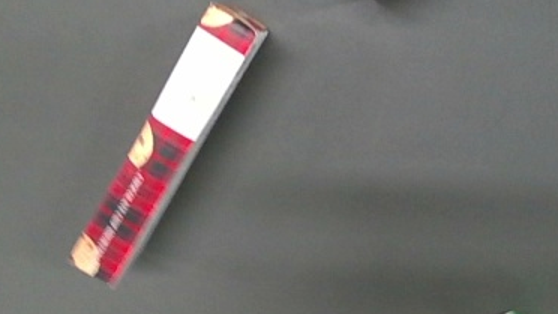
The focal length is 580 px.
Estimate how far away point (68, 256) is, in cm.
56.2
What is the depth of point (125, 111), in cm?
51.9
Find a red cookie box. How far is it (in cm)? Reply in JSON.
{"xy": [168, 143], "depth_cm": 43.9}
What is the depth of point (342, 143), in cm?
51.2
